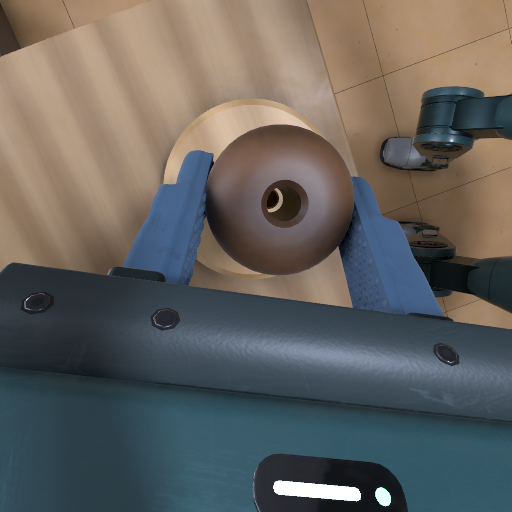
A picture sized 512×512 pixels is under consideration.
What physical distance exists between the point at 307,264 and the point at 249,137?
47 mm

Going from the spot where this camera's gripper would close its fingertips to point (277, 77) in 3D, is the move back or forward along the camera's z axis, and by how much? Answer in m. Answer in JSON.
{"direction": "forward", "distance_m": 0.163}

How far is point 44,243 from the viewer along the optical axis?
327mm

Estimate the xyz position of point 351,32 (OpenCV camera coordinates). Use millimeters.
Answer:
(279, -653, 1048)

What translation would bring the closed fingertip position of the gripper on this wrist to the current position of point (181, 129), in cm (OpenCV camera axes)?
(-7.4, -8.2, 16.6)

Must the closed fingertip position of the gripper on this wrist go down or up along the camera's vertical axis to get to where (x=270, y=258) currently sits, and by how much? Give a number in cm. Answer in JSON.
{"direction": "down", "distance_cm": 3.0}

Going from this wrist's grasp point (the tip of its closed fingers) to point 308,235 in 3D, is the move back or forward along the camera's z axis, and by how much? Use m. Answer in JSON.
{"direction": "back", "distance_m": 0.030}

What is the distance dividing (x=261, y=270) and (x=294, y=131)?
0.048m

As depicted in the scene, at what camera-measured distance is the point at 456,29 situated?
3.490 feet

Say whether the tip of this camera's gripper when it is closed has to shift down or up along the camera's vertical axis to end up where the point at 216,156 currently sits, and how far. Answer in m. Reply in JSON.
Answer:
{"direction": "up", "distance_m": 0.051}

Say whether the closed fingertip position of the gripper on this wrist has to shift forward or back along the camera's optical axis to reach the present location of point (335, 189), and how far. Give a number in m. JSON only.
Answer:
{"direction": "back", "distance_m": 0.032}

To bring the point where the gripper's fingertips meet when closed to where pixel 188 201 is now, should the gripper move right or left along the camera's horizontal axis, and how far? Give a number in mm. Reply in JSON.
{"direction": "left", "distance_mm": 29}

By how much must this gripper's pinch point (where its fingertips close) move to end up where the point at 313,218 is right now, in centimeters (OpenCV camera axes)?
(1.1, 1.7, -3.1)

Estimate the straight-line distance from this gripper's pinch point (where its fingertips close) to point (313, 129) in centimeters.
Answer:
16.4

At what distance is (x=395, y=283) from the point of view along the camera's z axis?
3.84 inches

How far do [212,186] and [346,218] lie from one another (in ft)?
0.154

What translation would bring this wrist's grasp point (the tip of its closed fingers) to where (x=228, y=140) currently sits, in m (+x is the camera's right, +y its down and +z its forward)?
(-0.030, -0.063, 0.138)

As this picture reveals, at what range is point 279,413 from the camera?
0.167ft

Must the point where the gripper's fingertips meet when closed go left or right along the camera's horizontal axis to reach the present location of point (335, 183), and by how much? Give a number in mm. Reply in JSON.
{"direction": "right", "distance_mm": 18}

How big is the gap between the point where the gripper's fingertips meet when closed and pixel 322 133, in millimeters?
199
